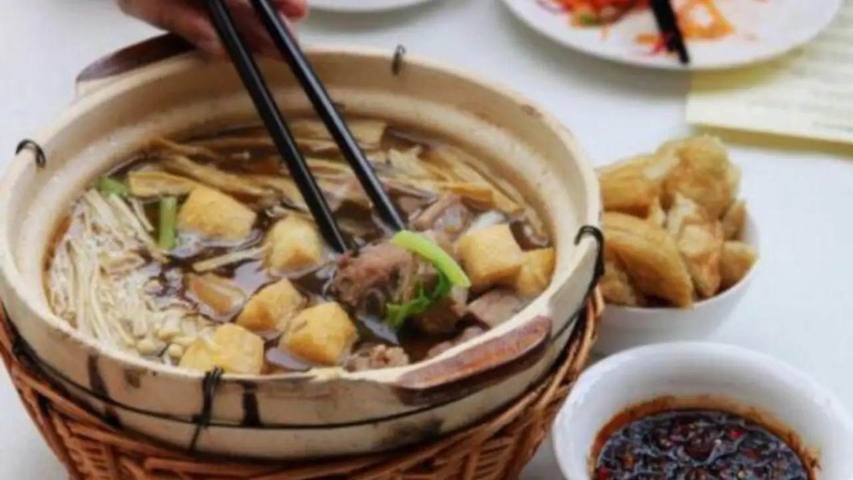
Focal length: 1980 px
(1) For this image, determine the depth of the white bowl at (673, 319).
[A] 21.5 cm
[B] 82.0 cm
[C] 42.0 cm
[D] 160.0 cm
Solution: B
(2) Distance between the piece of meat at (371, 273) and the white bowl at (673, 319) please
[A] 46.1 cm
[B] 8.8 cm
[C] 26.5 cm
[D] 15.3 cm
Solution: D
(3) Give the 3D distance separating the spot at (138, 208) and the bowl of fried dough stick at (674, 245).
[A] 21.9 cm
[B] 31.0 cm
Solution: A
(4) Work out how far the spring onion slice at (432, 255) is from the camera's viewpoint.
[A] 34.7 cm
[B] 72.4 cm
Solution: B
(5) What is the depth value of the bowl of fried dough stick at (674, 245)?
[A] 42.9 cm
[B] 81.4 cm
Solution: B
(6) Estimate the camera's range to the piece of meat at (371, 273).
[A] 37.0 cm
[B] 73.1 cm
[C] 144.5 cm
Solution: B
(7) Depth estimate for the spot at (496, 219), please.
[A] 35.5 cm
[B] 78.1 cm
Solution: B
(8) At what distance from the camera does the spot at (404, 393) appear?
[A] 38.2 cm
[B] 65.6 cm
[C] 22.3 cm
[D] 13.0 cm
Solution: B
